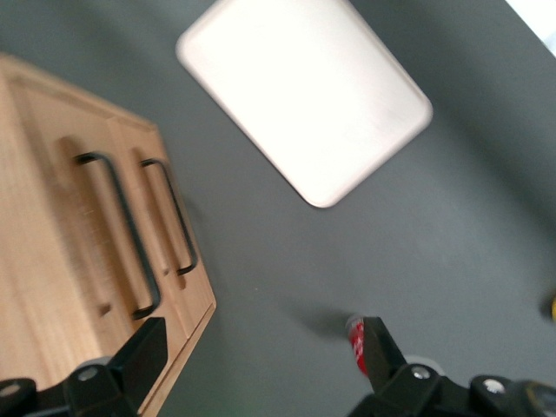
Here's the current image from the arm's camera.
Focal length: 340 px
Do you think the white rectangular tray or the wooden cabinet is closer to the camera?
wooden cabinet
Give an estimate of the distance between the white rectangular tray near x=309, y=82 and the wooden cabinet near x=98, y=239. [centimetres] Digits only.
42.4
